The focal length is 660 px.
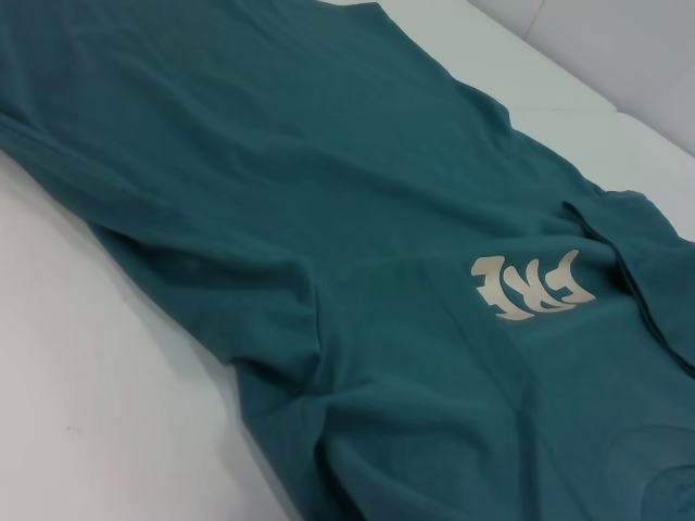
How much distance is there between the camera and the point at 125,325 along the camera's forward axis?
27.3 cm

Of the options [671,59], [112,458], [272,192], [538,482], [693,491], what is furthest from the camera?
[671,59]

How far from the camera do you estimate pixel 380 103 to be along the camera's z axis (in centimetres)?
56.5

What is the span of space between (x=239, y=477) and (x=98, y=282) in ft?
0.351

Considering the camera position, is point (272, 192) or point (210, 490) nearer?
point (210, 490)

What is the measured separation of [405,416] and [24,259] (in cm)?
17.0

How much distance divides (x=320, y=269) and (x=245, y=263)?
0.196ft

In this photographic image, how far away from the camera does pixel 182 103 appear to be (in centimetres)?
43.0

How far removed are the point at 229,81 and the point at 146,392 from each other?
11.58 inches

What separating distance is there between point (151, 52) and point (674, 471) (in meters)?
0.416

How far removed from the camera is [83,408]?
9.32 inches

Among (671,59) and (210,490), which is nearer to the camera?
(210,490)

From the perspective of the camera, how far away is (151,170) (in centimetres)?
35.9

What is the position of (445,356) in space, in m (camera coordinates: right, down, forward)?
(0.049, 0.043, 0.311)

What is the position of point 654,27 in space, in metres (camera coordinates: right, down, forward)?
(0.401, -0.304, 0.855)

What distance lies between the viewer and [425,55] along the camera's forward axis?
2.330 feet

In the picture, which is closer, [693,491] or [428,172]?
[693,491]

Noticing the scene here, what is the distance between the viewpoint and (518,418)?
0.297m

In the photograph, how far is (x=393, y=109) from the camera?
568 mm

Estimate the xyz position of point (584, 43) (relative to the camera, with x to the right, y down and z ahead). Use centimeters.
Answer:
(33.7, -30.6, 92.5)

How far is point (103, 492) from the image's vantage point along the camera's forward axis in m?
0.216

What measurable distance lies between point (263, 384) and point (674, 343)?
287mm

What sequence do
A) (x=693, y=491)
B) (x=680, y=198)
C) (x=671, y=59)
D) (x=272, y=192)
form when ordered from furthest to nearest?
(x=671, y=59) > (x=680, y=198) > (x=272, y=192) > (x=693, y=491)
